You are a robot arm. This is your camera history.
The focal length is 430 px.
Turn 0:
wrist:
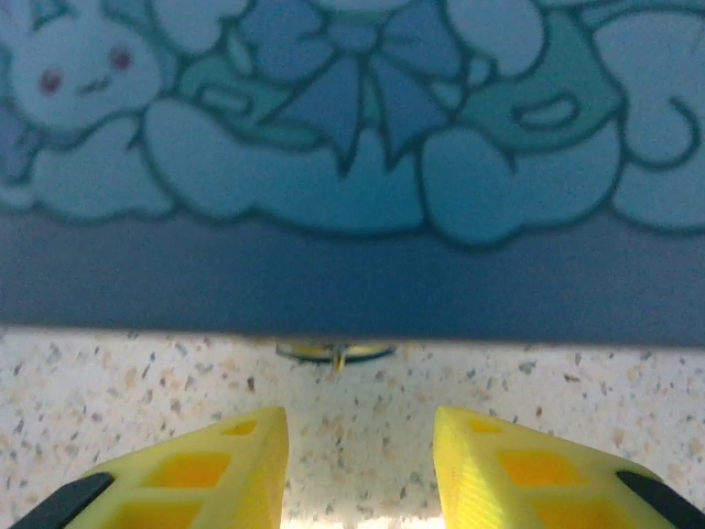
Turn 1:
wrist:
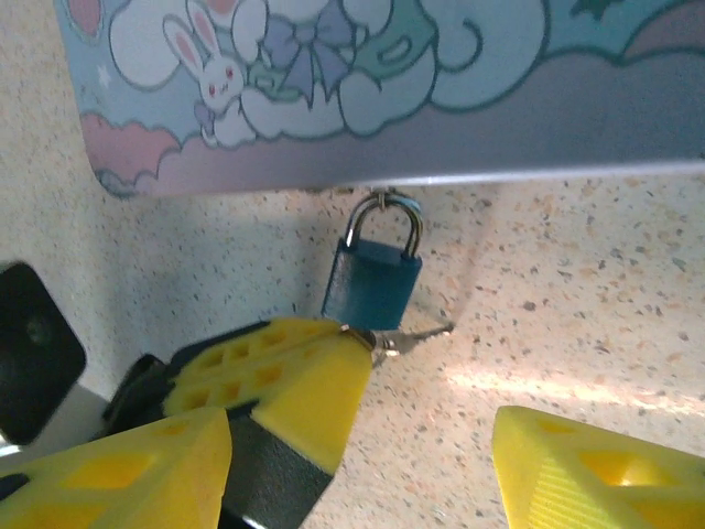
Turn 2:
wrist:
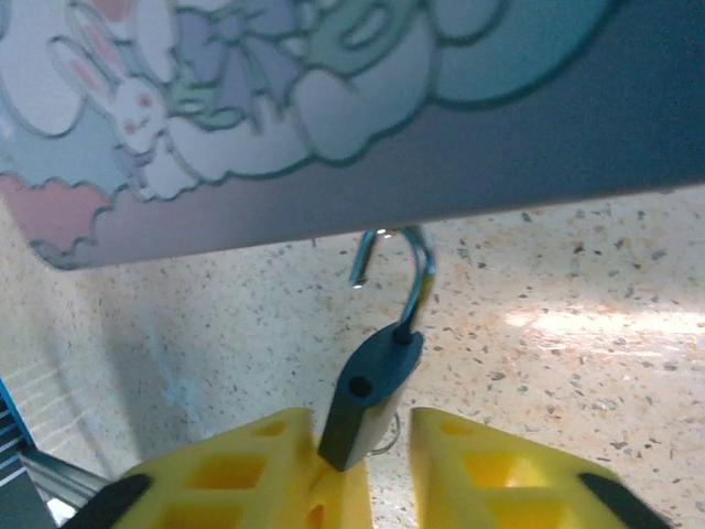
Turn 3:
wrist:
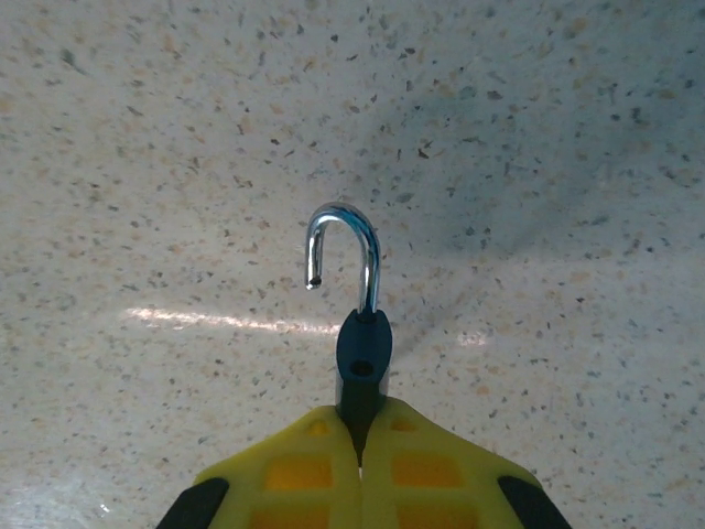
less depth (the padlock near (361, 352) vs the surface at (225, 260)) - the padlock near (361, 352)
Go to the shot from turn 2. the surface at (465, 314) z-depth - 5.3 inches
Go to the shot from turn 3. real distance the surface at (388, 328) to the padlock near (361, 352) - 0.3 inches
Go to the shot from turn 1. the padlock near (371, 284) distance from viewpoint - 4.8 inches
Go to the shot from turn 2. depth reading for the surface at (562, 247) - 4.4 inches
